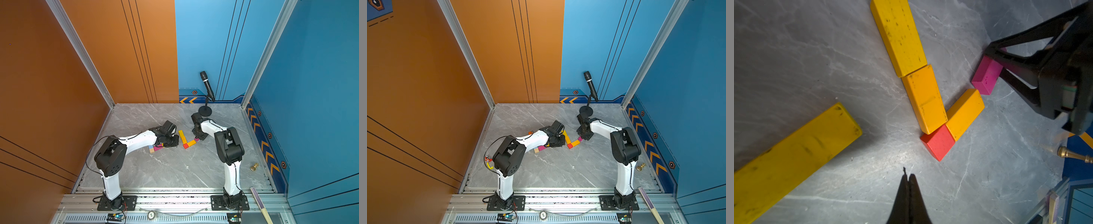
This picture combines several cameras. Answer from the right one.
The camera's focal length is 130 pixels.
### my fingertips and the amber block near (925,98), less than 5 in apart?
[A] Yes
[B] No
[A] Yes

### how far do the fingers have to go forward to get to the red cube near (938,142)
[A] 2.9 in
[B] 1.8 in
[B] 1.8 in

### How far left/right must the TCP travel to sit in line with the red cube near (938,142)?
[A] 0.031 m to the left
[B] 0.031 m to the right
[B] 0.031 m to the right

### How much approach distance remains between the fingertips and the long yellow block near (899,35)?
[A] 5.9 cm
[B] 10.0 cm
[A] 5.9 cm

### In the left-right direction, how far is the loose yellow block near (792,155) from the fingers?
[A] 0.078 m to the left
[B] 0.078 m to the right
[A] 0.078 m to the left

